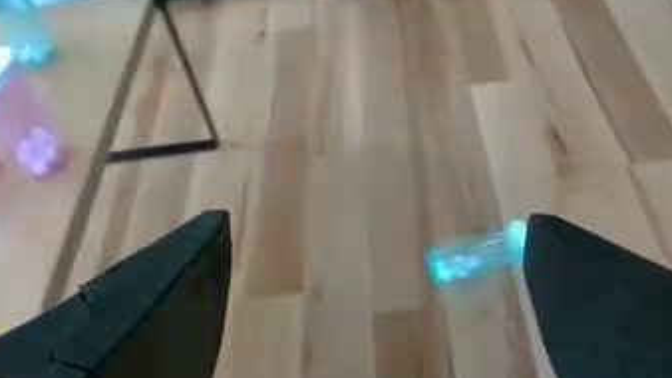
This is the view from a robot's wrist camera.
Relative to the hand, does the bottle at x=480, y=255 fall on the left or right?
I'd say right.

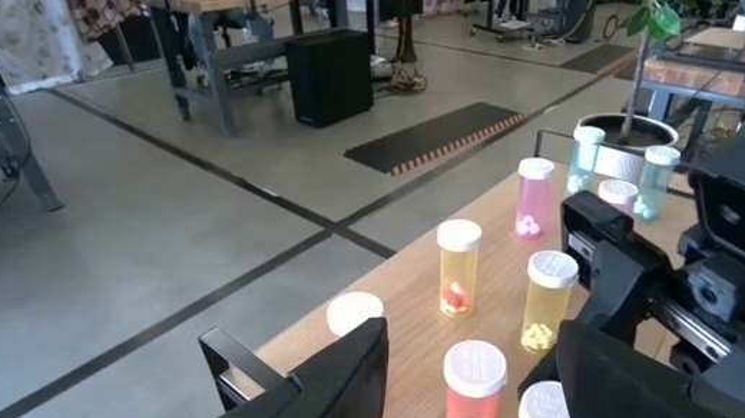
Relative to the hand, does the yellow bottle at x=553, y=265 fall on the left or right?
I'd say right.

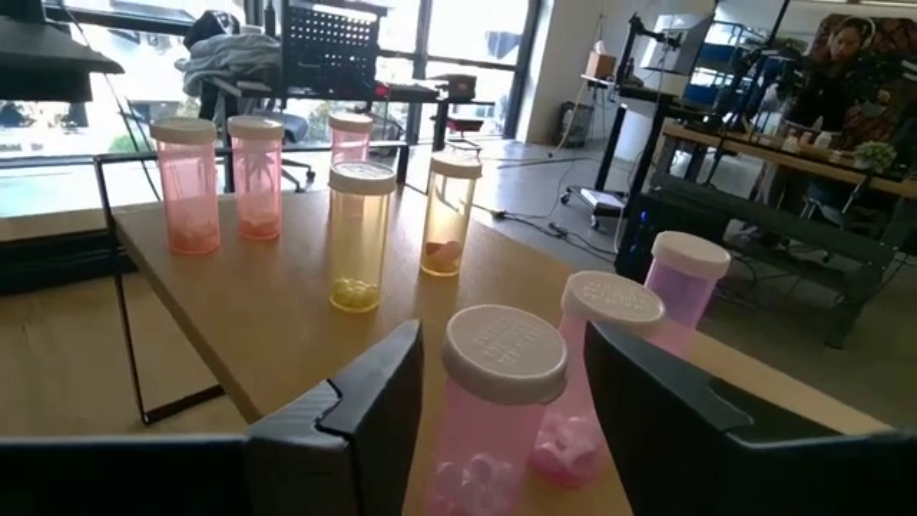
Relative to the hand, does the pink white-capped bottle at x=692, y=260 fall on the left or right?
I'd say right.

